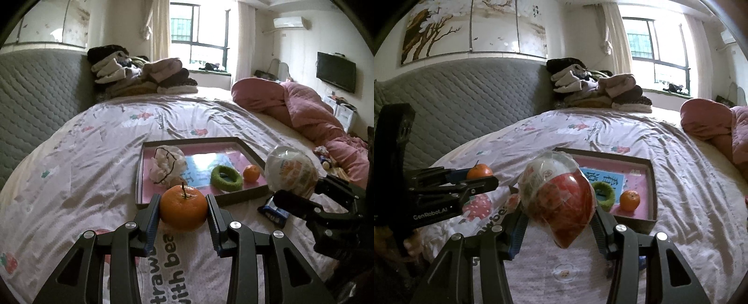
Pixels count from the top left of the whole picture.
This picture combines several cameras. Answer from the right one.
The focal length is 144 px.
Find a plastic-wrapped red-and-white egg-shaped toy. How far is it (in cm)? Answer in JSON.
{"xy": [557, 198], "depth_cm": 8.2}
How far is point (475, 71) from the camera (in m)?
0.675
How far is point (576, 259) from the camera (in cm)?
17.3
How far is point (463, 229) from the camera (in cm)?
22.3
